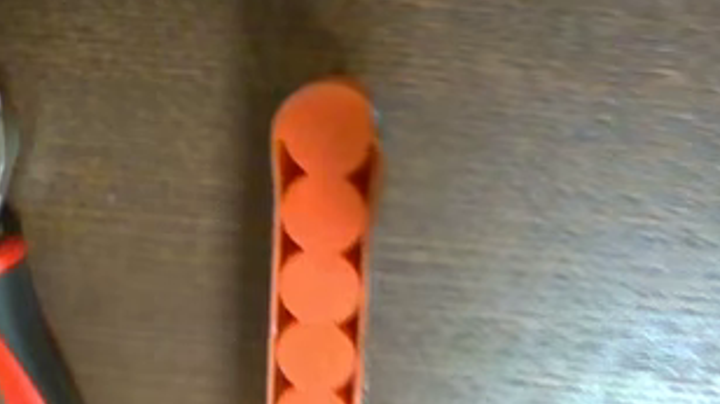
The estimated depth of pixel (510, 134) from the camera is 13 centimeters.
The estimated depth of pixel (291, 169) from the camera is 12 centimeters.
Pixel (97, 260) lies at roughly 15 centimeters from the camera.
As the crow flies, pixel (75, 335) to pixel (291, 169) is 7 centimeters.
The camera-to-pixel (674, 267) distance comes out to 14 centimeters.
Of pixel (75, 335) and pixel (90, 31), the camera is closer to pixel (90, 31).
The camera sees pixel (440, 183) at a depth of 14 centimeters.
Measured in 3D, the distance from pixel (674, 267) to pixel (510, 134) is 4 centimeters.
